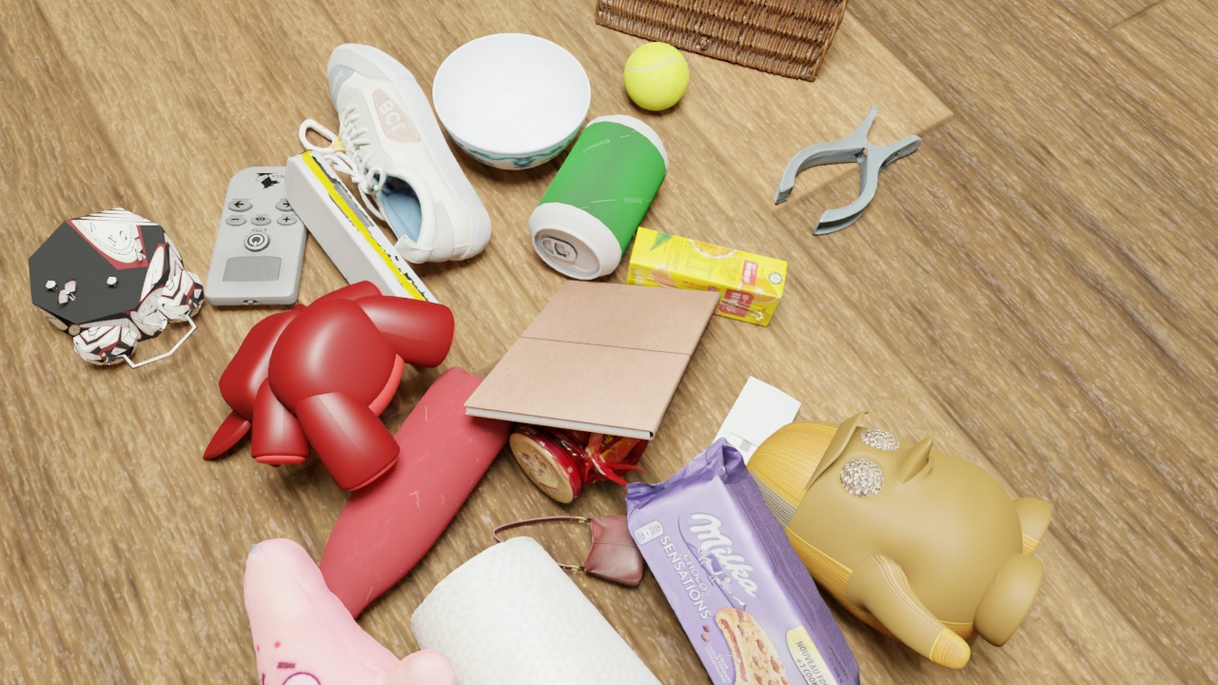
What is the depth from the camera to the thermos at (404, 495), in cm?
65.2
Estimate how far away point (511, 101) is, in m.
0.795
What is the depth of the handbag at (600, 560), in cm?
67.8
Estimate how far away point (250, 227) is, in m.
0.772
